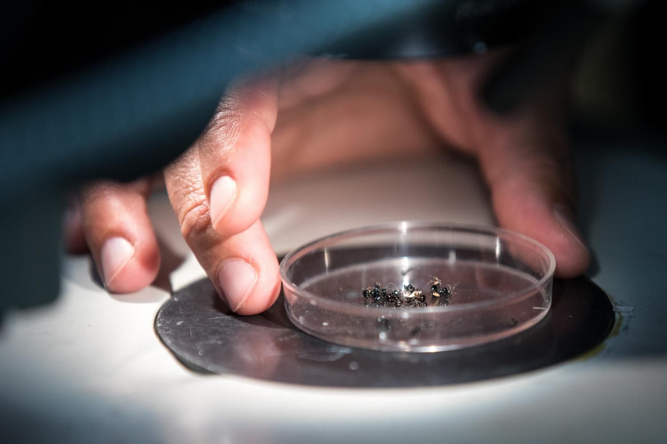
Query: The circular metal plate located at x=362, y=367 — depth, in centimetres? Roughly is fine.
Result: 21
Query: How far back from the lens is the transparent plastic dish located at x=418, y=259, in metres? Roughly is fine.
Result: 0.27
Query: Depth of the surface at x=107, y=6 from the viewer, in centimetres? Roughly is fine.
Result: 18
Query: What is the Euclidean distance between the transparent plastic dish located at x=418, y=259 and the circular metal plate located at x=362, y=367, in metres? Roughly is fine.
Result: 0.06
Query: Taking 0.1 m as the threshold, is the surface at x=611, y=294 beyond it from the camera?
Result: yes
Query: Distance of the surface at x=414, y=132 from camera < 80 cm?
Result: yes
